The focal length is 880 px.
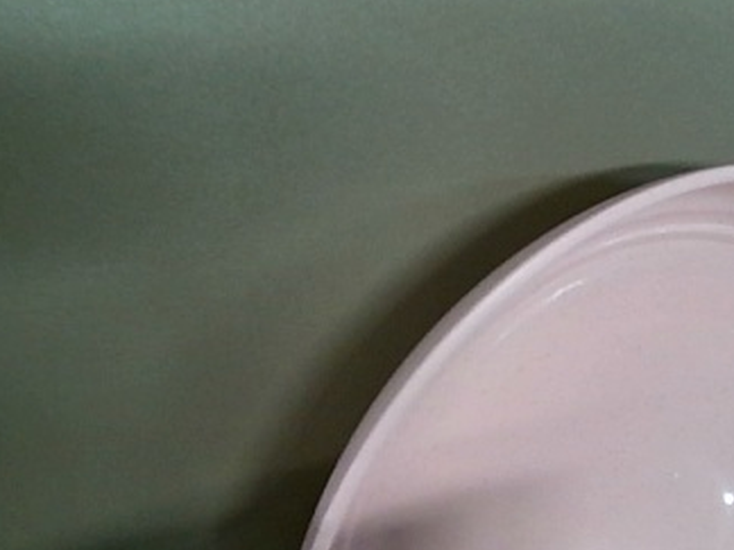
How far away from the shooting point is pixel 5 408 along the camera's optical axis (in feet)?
0.482

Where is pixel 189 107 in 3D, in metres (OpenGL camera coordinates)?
(-0.029, 0.027, -0.146)

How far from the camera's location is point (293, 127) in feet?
0.504

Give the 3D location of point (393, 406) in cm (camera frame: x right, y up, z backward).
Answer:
(0.5, -2.2, -14.8)

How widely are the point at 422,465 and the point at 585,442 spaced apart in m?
0.044

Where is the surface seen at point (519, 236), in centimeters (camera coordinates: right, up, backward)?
(3.2, 0.8, -17.9)

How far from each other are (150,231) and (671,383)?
0.407 feet

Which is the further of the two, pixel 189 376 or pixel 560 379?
pixel 560 379

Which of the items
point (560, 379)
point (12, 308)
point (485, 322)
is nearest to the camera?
point (12, 308)

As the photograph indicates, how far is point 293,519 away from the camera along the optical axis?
0.575ft

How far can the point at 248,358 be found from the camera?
16.2 centimetres

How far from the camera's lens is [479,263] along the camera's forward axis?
0.581ft

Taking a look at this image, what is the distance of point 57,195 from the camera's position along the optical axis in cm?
14.1

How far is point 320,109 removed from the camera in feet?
0.508

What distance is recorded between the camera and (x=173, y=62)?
0.469 ft

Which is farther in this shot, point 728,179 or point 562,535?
point 562,535

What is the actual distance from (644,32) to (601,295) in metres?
0.055

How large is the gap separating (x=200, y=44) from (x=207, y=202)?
2.6 cm

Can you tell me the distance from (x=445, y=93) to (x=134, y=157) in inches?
2.24

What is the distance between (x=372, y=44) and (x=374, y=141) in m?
0.017

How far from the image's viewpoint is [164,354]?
15.5cm

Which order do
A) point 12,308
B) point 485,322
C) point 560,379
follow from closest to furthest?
1. point 12,308
2. point 485,322
3. point 560,379

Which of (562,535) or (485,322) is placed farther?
(562,535)
